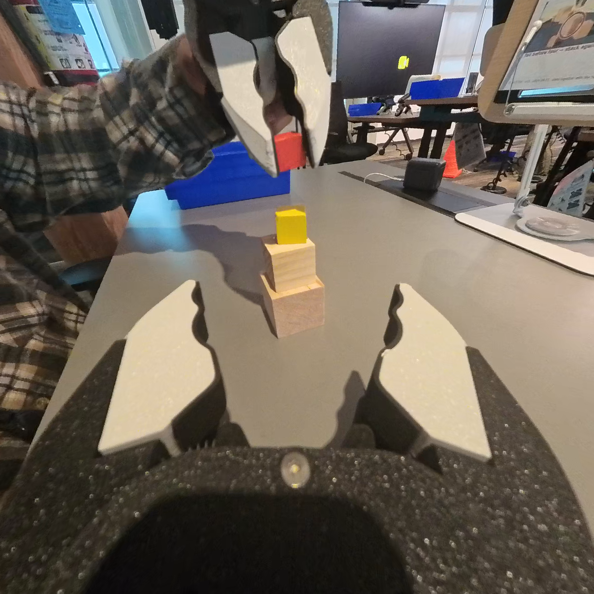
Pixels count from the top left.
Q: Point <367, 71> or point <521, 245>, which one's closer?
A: point <521, 245>
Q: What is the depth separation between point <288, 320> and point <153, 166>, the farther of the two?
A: about 6.3 cm
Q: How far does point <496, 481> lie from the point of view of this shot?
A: about 5.2 cm
